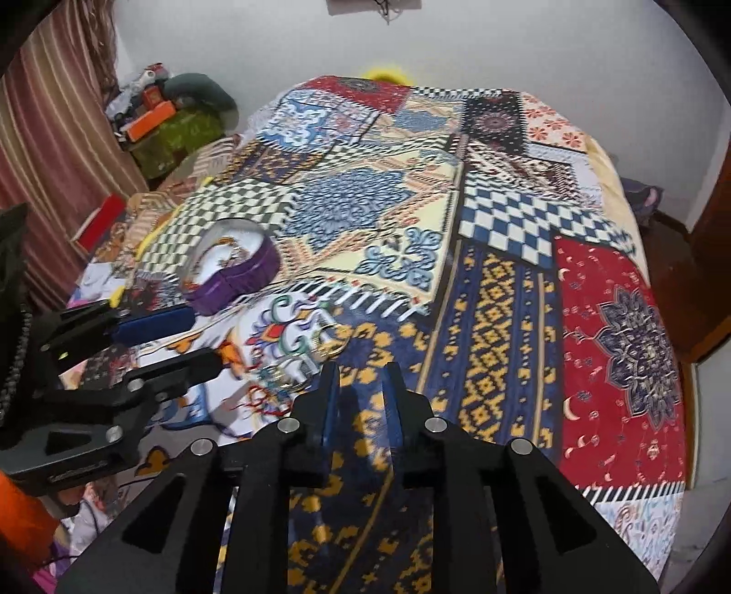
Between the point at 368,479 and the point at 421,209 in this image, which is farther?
the point at 421,209

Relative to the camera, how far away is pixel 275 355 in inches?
6.49

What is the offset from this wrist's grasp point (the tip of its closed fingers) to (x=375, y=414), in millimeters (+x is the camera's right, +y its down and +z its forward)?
(9, 18, 1)

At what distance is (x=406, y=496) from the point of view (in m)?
0.100

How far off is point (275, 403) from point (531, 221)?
24.0 cm

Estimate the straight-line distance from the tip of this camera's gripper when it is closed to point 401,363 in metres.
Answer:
0.030

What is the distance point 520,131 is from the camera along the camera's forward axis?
415mm

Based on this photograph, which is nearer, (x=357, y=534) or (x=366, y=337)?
(x=357, y=534)

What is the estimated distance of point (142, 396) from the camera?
0.301 feet

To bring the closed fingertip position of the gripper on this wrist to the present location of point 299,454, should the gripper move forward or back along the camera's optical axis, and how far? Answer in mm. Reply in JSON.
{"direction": "back", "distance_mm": 61}

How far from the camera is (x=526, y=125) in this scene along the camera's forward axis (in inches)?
16.36

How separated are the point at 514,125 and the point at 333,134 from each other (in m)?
0.375

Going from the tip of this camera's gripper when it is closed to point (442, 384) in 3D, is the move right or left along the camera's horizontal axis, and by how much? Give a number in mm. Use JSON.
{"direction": "right", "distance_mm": 43}

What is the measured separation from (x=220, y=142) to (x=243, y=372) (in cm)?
106.8

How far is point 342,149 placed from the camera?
0.439 meters

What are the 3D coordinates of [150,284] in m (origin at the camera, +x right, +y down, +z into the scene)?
(-0.265, -0.023, 0.295)

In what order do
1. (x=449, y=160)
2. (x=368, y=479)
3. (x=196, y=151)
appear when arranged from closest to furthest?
(x=368, y=479), (x=449, y=160), (x=196, y=151)

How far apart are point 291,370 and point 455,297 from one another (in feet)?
0.362

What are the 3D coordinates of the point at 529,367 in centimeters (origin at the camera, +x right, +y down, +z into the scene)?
(10.3, 3.9, 14.2)

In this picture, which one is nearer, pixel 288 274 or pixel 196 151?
pixel 288 274

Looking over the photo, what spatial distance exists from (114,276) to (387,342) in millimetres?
806

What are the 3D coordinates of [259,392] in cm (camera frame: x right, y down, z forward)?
(-5.5, 5.2, 15.0)

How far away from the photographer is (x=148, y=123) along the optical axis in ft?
3.019

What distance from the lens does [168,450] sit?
0.125 m

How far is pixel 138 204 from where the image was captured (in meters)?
0.753

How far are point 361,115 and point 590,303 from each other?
0.534 metres

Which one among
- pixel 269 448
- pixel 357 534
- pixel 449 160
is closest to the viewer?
pixel 269 448
